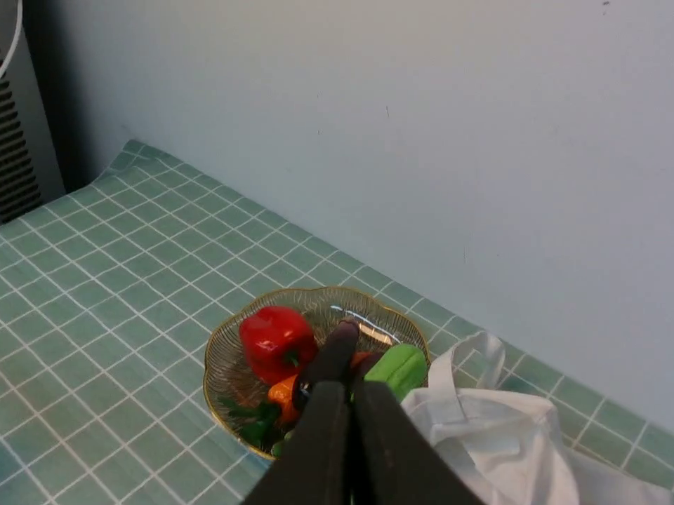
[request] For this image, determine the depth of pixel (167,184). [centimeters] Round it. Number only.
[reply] 92
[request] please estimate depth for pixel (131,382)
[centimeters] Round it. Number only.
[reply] 65
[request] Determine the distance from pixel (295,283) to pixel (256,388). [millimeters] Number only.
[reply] 210
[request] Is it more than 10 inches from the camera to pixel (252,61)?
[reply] yes
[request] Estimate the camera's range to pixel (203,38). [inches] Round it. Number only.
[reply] 31
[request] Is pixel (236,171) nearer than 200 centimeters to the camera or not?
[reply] yes
